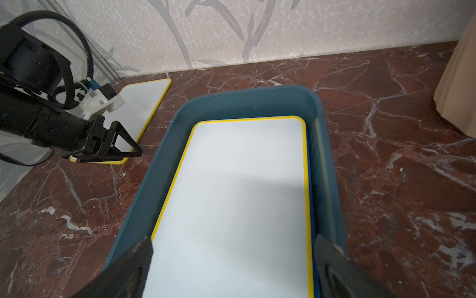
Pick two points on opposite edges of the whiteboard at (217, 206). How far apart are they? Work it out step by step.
Actual size ≈ 21.0 cm
Edge pixels: (163, 207), (309, 206)
Apparent size = √((309 - 163)² + (207 - 206)²) = 146 px
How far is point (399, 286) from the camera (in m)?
0.173
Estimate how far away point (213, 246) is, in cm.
21.7
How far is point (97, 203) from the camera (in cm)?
34.7
